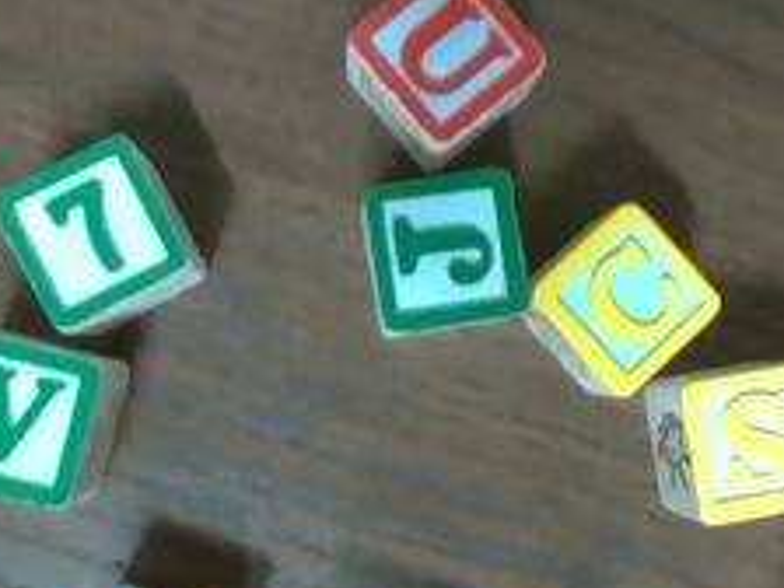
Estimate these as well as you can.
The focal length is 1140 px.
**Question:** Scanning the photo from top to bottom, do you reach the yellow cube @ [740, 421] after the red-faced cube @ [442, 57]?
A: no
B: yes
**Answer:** B

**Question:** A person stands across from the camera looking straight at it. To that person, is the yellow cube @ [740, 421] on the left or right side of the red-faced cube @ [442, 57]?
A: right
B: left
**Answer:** B

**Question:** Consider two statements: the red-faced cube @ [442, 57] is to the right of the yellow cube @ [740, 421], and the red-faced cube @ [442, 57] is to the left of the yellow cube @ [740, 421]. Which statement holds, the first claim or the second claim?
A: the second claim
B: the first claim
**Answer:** A

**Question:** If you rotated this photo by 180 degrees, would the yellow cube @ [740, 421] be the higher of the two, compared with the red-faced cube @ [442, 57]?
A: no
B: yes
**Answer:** B

